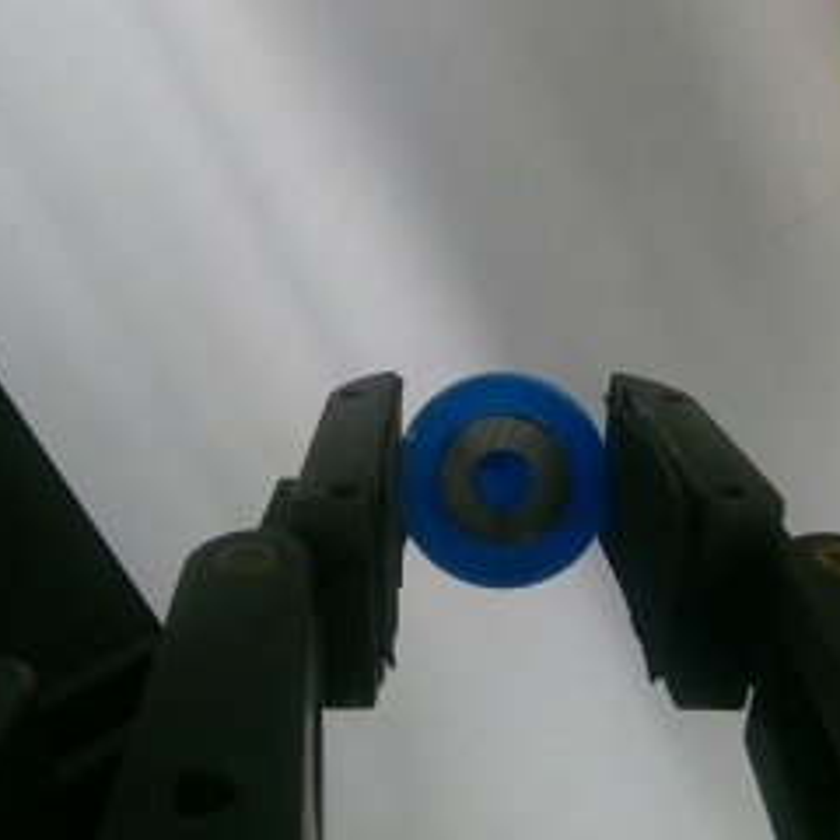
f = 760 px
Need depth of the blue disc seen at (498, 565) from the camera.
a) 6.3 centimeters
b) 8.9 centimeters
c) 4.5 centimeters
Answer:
b)
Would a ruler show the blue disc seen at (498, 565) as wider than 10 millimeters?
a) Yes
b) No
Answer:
a)
